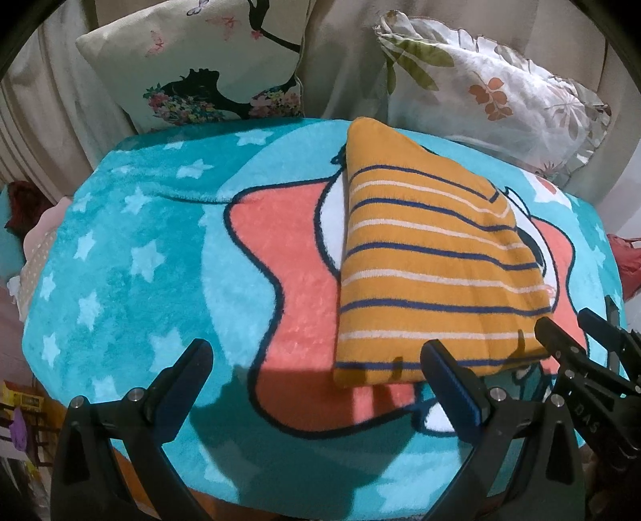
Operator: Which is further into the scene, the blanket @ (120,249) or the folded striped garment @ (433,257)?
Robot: the blanket
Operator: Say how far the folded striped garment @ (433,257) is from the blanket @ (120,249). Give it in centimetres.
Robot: about 34.4 cm
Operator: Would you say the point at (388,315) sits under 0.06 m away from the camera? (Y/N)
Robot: N
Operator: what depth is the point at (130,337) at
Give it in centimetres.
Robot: about 19.2 cm
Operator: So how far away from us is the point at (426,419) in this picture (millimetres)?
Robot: about 162 mm
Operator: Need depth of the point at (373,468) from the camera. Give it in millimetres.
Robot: about 145 mm
